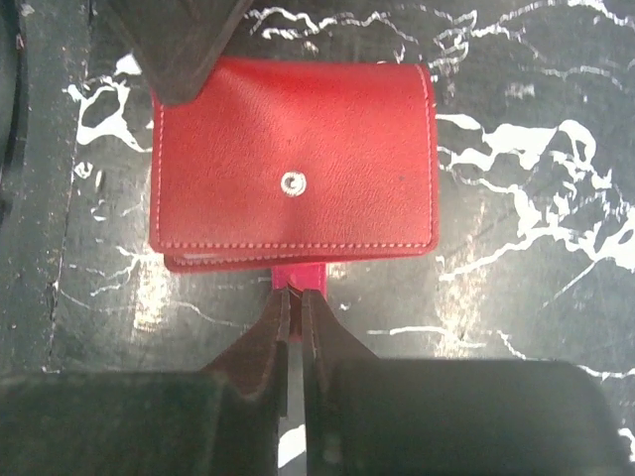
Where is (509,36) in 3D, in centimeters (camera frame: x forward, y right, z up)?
(18.3, 8.1, 8.5)

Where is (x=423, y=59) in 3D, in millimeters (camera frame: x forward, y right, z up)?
(179, 44, 73)

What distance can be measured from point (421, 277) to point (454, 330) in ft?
0.095

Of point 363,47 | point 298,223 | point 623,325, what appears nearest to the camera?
point 298,223

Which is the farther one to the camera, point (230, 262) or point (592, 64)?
point (592, 64)

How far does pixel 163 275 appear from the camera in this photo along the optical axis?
173mm

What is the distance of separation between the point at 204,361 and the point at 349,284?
0.226 feet

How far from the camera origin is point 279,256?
15.8 centimetres

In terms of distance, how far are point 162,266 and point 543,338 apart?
6.72 inches

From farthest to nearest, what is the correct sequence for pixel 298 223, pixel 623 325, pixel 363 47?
pixel 623 325, pixel 363 47, pixel 298 223

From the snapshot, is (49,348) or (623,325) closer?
(49,348)

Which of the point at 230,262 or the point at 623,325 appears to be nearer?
the point at 230,262

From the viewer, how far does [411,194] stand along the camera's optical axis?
156 millimetres

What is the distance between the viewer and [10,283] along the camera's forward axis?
17.0 cm

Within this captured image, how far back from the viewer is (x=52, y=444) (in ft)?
0.100

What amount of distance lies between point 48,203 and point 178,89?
7.4 centimetres

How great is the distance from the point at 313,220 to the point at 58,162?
4.15 inches

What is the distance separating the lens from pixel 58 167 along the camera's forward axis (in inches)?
6.60

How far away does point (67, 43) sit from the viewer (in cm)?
16.4

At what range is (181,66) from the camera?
14.0cm

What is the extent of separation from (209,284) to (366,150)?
8.2 centimetres

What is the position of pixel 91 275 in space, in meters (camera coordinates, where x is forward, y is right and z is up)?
(0.170, -0.091, -0.015)

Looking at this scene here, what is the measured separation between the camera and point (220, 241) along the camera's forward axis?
0.155 meters
